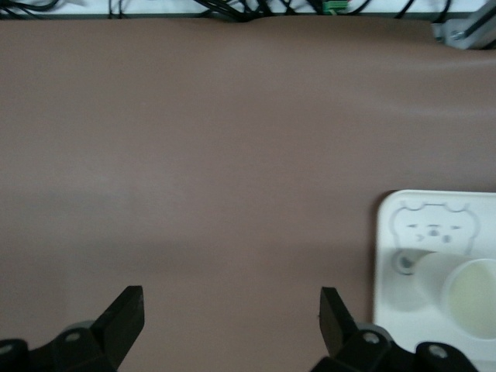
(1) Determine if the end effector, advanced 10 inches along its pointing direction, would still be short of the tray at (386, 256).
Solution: no
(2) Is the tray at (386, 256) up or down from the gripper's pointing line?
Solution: down
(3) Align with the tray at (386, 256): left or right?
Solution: right
